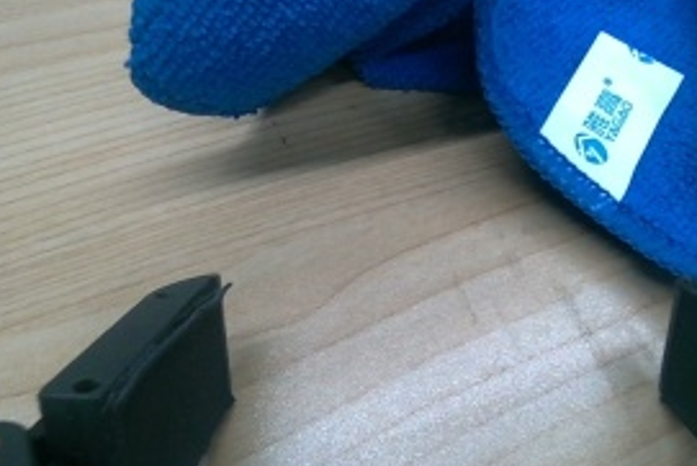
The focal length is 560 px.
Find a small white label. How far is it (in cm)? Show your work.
Position in the image: (600, 127)
Edge pixels: (564, 91), (648, 135)
Apparent size = √((648 - 564)² + (135 - 91)²) = 95 px
Physical size ≈ 2.3 cm
Depth = focal length · physical size / apparent size = 560 · 2.3 / 95 = 13.6 cm
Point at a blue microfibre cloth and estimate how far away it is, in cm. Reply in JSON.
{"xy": [240, 32], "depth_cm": 10.9}
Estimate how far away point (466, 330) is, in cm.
10.7
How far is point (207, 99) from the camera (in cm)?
11.7
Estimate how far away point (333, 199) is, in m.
0.121
